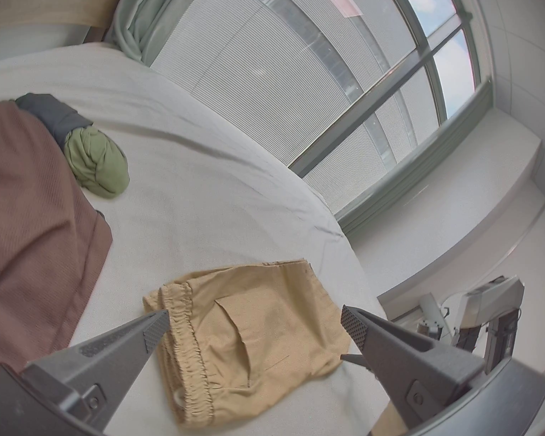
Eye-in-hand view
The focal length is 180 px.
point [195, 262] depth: 269 mm
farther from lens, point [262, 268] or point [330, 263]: point [330, 263]
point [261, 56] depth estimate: 905 mm
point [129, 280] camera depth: 175 mm
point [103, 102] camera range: 285 mm
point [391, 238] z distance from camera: 1821 mm
